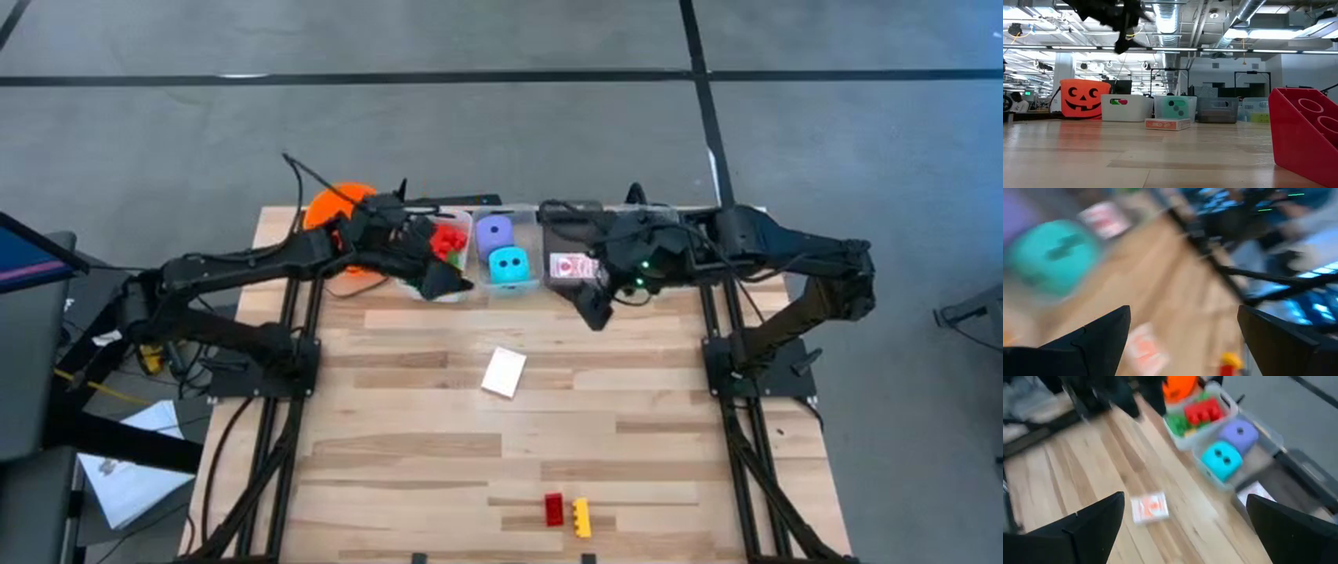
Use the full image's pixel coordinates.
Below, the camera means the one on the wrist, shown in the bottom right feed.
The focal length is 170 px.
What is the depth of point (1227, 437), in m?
0.425
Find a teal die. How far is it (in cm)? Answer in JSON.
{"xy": [1222, 461], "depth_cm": 40.2}
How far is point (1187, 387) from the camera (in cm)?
53.8
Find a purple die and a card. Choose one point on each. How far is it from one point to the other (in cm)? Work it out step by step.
Purple die: at (1239, 432), depth ≈ 43.3 cm
Card: at (1150, 506), depth ≈ 44.4 cm
Offset in the image plane ≈ 29.8 cm
Depth offset = 44.4 - 43.3 = 1.1 cm
Straight-line distance = √(offset in the image plane² + depth offset²) = √(29.8² + 1.1²) = 29.8 cm
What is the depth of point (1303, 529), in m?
0.066
